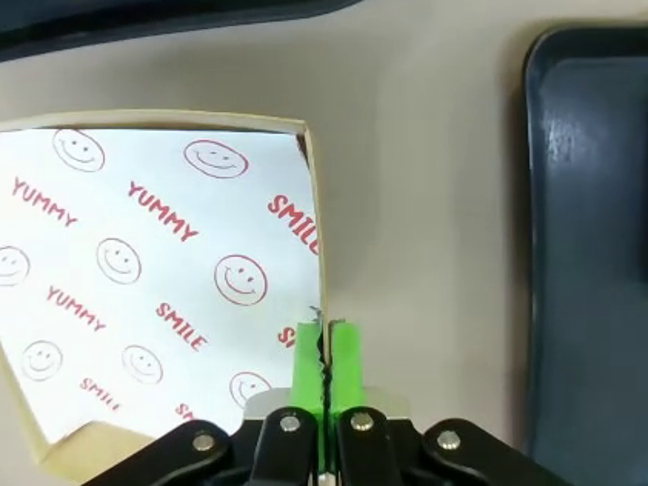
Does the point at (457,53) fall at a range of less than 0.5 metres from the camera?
yes
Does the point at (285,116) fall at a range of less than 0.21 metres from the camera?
no
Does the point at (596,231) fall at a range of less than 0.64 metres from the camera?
yes
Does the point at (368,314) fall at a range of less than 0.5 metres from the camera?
yes
